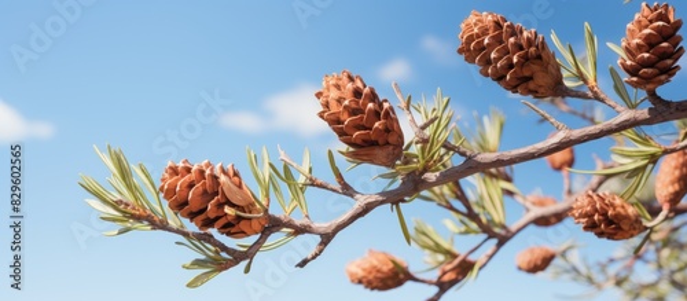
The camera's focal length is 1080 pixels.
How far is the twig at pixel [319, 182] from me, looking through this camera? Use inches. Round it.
Approximately 21 in.

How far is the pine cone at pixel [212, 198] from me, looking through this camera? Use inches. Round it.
Approximately 19 in.

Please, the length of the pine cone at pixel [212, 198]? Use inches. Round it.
About 2 in, I think.

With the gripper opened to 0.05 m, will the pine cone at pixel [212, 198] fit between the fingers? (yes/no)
yes

